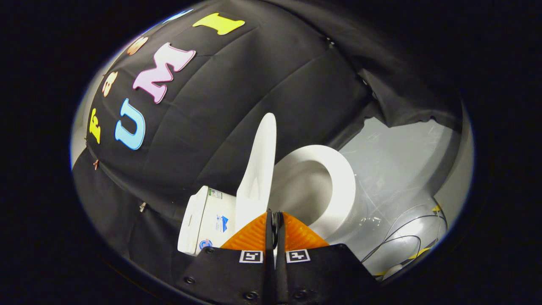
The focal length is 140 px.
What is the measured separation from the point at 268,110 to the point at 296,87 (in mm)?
201

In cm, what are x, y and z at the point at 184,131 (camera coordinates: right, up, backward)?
(-46.6, 15.8, -60.0)

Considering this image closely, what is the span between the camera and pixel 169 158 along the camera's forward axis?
2.112 feet

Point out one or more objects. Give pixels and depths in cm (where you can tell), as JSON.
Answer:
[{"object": "seat", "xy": [338, 186]}, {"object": "tank", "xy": [207, 220], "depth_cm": 40.0}, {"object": "white toilet lid", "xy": [258, 169]}]

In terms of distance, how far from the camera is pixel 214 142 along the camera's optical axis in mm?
669

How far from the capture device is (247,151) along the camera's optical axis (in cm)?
74.1

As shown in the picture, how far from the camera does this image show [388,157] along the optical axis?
0.511 metres

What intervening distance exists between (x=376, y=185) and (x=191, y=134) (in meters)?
0.939

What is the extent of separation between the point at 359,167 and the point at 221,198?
0.684 m

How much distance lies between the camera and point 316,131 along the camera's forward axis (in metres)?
0.771

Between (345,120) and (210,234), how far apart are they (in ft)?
3.161

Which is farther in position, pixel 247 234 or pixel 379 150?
pixel 379 150

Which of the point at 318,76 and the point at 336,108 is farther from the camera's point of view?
the point at 336,108

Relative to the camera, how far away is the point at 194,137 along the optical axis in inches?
24.84

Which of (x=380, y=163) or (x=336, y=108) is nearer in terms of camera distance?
(x=380, y=163)

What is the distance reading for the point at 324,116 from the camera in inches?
28.71

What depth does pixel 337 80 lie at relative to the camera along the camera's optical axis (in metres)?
0.614

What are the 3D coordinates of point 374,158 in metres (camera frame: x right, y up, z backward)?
(0.510, -0.003, -0.578)
